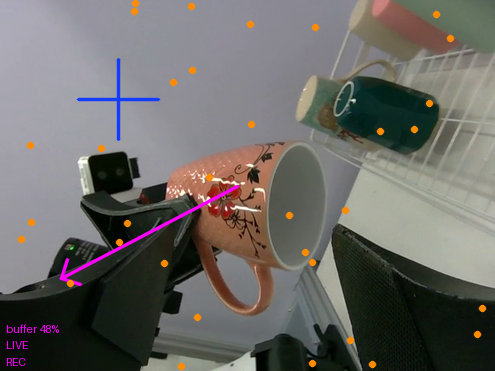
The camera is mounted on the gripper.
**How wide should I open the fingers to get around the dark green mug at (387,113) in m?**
about 0.074 m

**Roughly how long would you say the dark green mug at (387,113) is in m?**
about 0.128 m

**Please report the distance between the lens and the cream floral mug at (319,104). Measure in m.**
about 0.439 m

